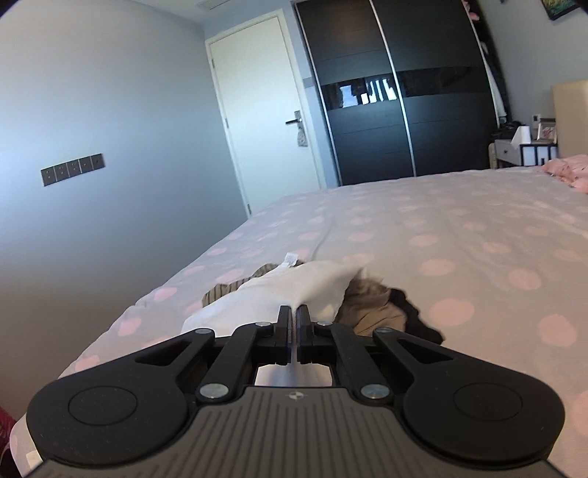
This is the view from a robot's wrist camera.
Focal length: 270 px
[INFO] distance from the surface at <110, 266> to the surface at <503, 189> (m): 1.96
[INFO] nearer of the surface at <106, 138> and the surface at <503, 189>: surface at <503, 189>
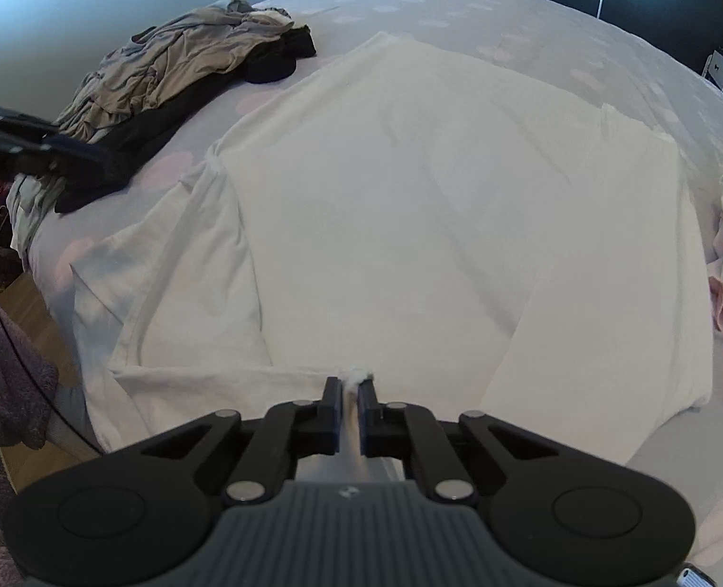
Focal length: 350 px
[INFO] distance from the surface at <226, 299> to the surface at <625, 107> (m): 0.64
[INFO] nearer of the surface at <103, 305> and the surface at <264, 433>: surface at <264, 433>
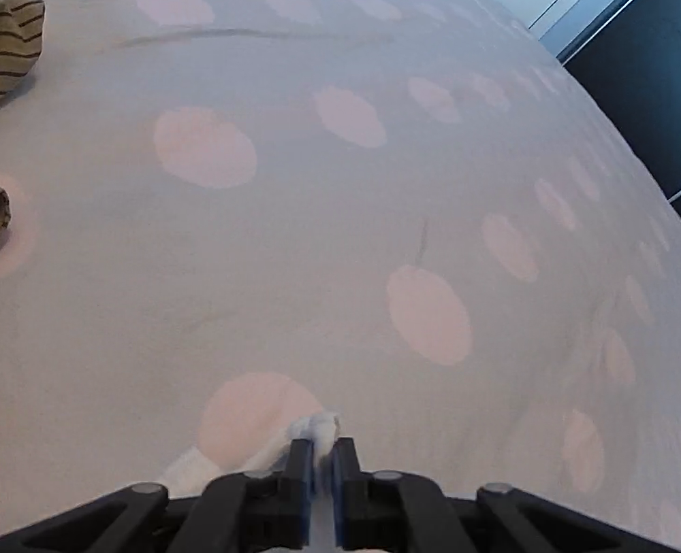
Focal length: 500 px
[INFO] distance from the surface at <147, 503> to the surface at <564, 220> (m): 0.55
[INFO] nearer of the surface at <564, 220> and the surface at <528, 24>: surface at <564, 220>
